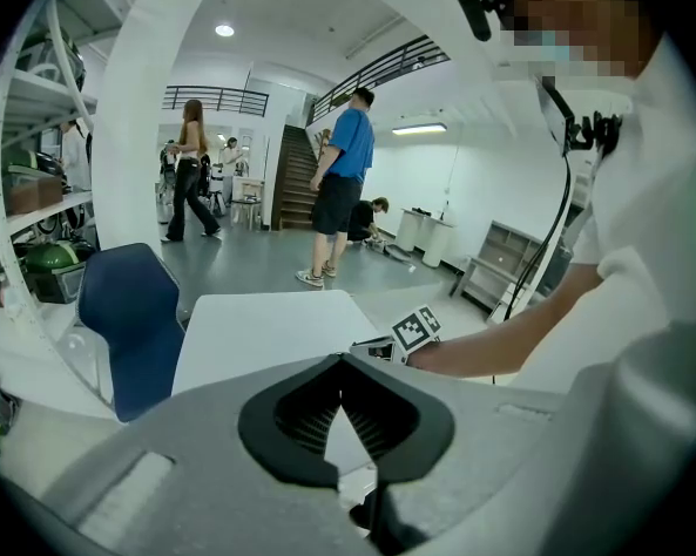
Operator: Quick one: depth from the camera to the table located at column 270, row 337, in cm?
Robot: About 51.2 cm
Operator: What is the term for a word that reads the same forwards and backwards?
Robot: A palindrome.
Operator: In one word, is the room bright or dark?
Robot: Bright.
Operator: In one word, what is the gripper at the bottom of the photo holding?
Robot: Nothing.
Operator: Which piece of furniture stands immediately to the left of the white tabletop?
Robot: A dark blue chair stands immediately to the left of the white tabletop.
